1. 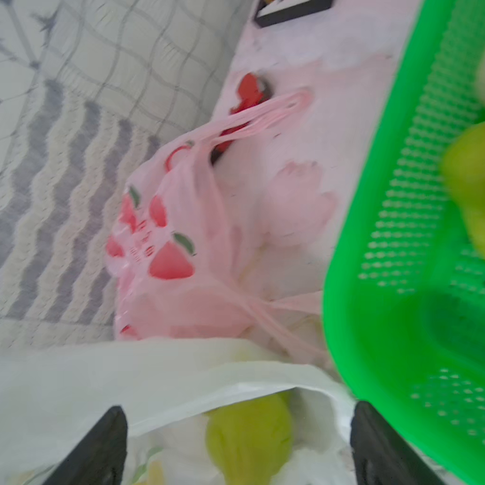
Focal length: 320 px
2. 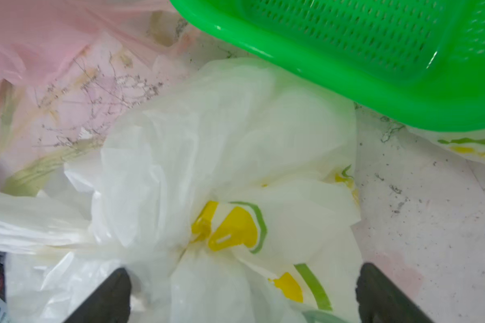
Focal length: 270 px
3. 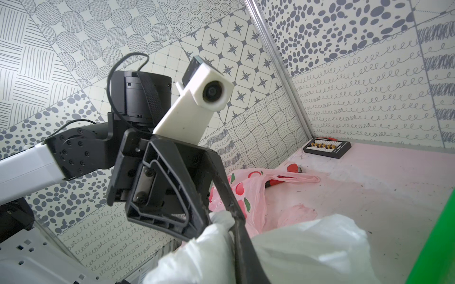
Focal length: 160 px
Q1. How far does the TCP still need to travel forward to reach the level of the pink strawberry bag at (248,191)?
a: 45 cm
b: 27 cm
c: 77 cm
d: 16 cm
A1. b

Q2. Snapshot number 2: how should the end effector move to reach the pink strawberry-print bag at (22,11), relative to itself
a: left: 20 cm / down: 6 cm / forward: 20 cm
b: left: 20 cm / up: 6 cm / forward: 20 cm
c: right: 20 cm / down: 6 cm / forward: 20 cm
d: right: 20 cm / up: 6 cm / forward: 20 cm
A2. b

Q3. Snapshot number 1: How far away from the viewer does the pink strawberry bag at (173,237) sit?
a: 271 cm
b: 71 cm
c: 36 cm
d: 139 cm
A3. c

